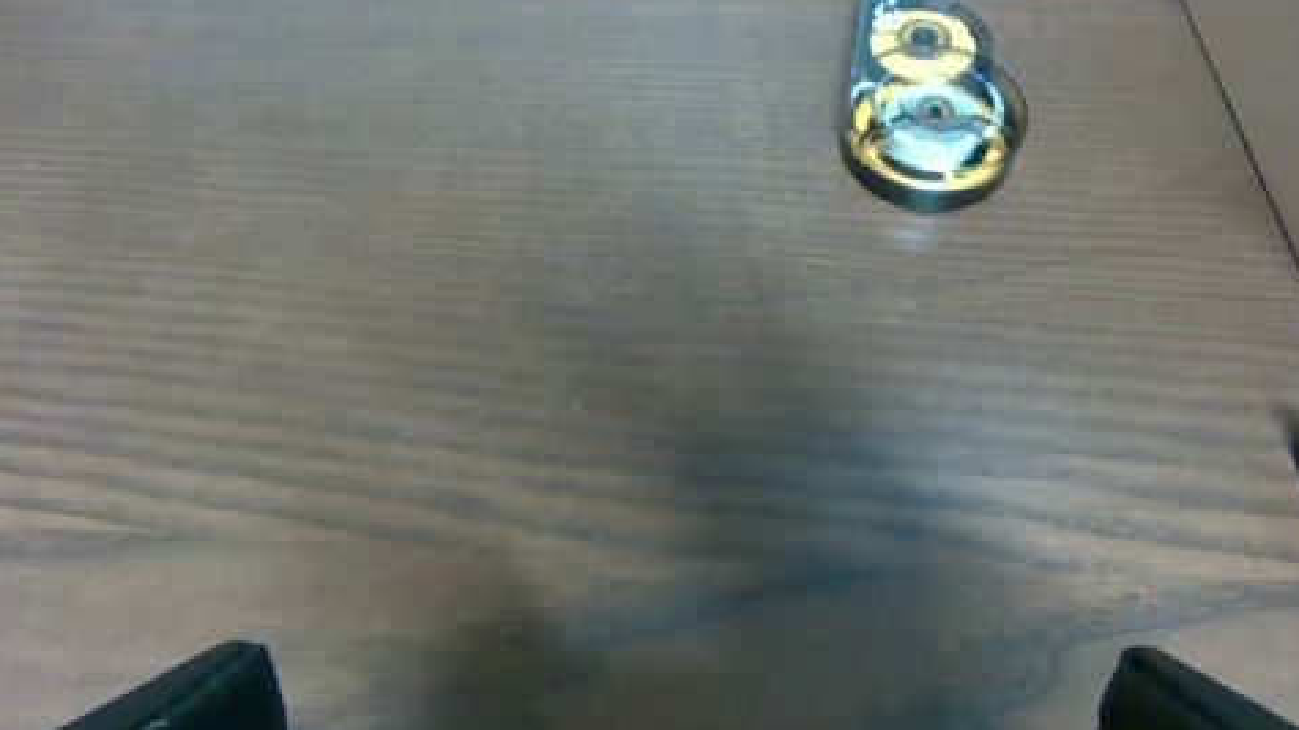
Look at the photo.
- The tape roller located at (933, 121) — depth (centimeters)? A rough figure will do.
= 23
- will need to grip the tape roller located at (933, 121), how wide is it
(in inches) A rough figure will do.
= 2
